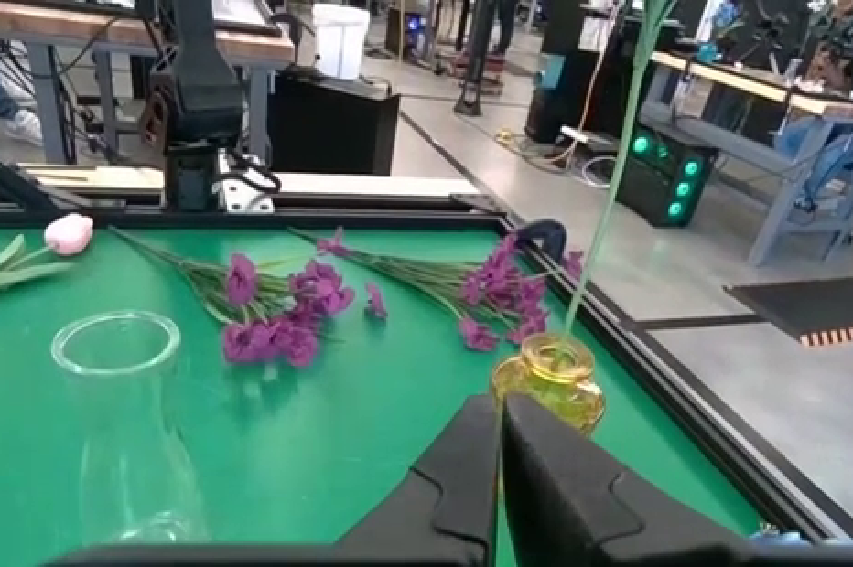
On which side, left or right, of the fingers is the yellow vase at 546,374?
Right

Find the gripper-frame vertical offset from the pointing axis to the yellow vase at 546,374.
Down: 9.3 cm

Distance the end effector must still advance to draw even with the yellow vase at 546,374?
Roughly 21.9 cm

